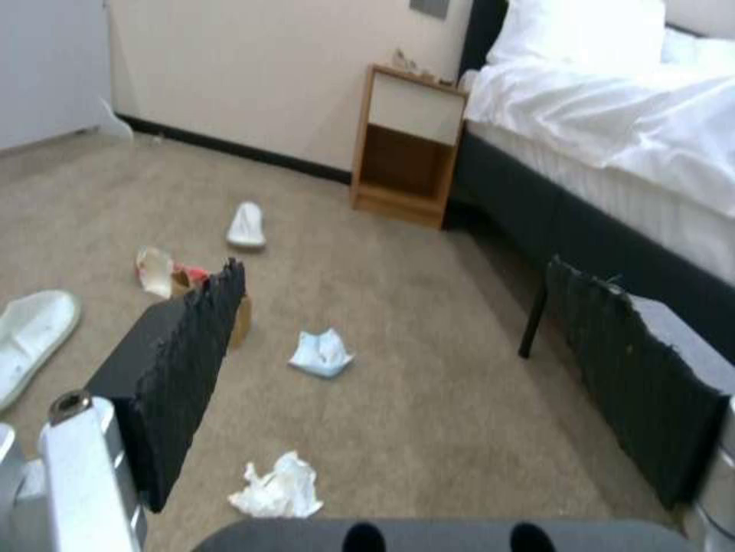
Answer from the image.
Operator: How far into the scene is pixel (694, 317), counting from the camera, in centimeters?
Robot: About 55.4cm.
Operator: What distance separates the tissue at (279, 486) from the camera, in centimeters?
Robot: It's about 51.7cm away.
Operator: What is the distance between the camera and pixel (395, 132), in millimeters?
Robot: 1583mm.
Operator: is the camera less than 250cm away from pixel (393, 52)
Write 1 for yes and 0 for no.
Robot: 1
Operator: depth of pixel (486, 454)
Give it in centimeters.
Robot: Maybe 67.7cm.
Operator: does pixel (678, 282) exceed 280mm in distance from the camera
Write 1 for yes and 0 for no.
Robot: 1
